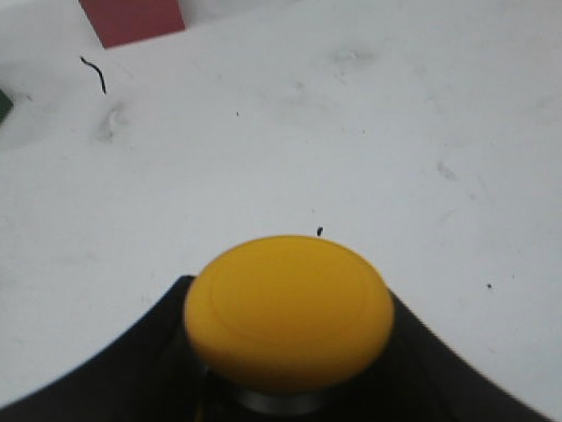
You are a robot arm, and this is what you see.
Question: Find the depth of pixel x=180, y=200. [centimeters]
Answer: approx. 34.4 cm

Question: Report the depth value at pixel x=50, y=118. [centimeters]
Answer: approx. 36.4 cm

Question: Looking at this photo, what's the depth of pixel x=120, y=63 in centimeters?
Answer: approx. 37.8 cm

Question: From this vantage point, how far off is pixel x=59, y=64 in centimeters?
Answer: approx. 37.8 cm

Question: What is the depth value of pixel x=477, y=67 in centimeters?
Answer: approx. 37.3 cm

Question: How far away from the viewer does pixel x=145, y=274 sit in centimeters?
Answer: approx. 32.8 cm

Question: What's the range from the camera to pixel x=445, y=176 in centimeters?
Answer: approx. 34.7 cm

